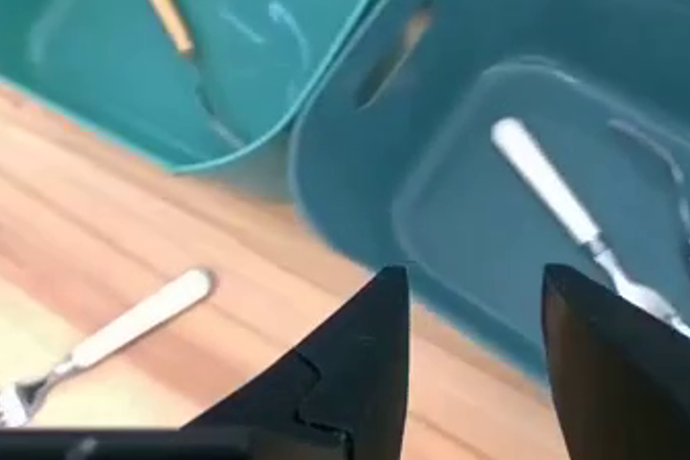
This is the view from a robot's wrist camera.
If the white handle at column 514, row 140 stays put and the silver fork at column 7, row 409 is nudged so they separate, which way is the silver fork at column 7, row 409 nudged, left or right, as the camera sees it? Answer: left
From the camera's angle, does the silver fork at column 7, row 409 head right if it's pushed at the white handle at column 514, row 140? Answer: yes
